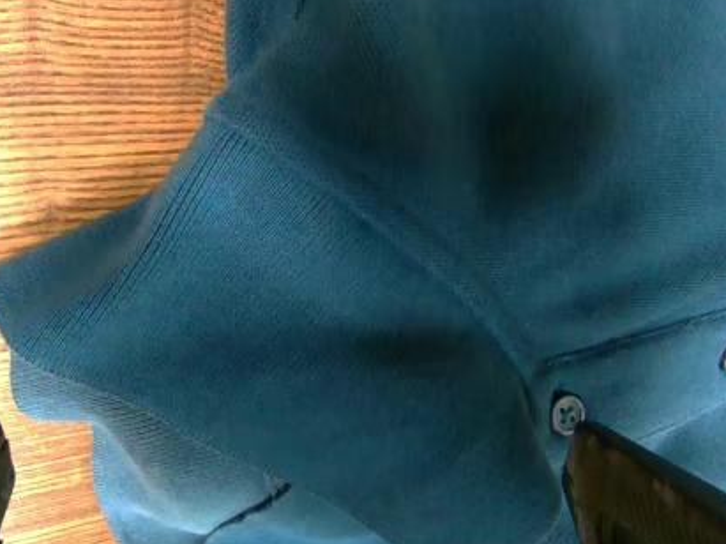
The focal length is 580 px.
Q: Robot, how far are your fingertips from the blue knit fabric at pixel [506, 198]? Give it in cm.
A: Around 7.9 cm.
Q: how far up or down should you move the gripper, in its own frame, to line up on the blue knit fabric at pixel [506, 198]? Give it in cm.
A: Up: 2.3 cm.
